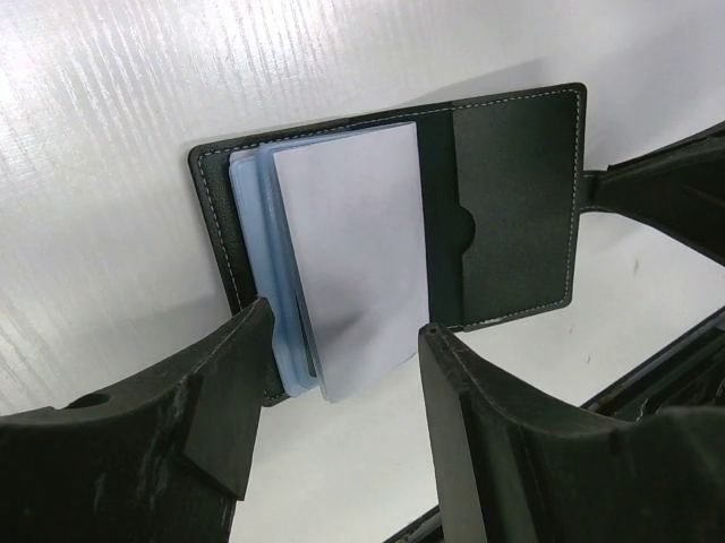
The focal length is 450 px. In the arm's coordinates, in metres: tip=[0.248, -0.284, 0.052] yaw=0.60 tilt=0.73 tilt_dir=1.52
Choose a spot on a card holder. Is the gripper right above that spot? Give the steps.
Card holder: at (500, 157)
Spot straight below the gripper: (324, 314)
Gap right in the image ~ 0.077 m
Gap up in the image ~ 0.055 m
Image right, in the arm's axes = (cos(yaw), sin(yaw)) = (cos(0.60), sin(0.60)) = (0.825, 0.565)
Image up, in the arm's axes = (-sin(yaw), cos(yaw)) = (-0.565, 0.825)
Move = gap right * image right + gap up * image up = 0.077 * (0.825, 0.565) + 0.055 * (-0.565, 0.825) = (0.032, 0.089) m
New position = tip + move = (0.248, -0.284) + (0.032, 0.089) = (0.280, -0.195) m
Distance to move = sqrt(0.032**2 + 0.089**2) = 0.095 m
Lined up (within 0.02 m)? 0.095 >= 0.02, so no
